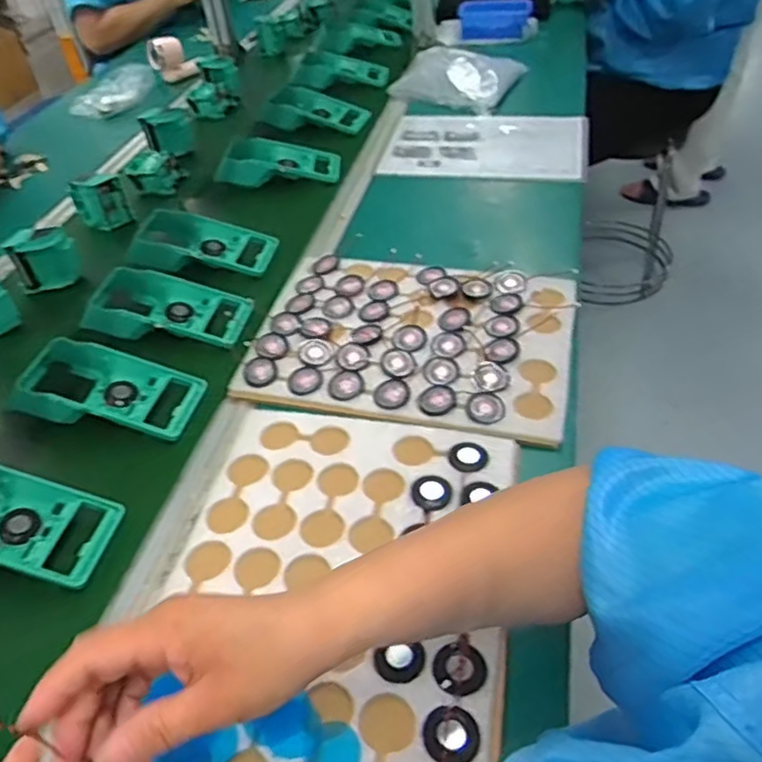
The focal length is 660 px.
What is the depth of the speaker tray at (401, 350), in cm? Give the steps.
Opposite edges: (256, 335), (570, 385)
Actual span ≈ 33.4 cm
Apparent span = √((570 − 256)² + (385 − 335)²) = 318 px
Distance from the camera = focal length × actual span / apparent span = 660 × 33.4 / 318 = 69.3 cm
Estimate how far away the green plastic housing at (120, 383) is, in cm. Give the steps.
Opposite edges: (27, 368), (191, 418)
Actual span ≈ 17.6 cm
Apparent span = √((191 − 27)² + (418 − 368)²) = 171 px
Distance from the camera = focal length × actual span / apparent span = 660 × 17.6 / 171 = 67.9 cm
